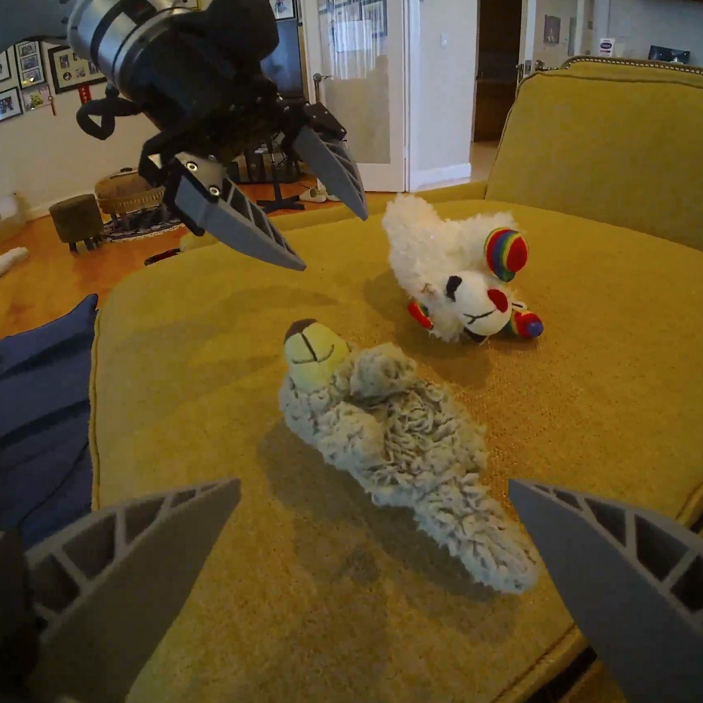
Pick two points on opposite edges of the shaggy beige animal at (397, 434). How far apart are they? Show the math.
Physical span ≈ 13.4 cm
Endpoints: (285, 339), (528, 545)
Apparent span = √((528 − 285)² + (545 − 339)²) = 319 px
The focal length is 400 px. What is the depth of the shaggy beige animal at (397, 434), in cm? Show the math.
Depth = focal length × physical span / apparent span = 400 × 13.4 / 319 = 16.8 cm
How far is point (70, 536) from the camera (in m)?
0.066
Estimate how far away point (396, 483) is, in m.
0.152
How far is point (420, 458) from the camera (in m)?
0.153
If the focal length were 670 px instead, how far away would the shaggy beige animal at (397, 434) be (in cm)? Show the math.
Depth = focal length × physical span / apparent span = 670 × 13.4 / 319 = 28.1 cm
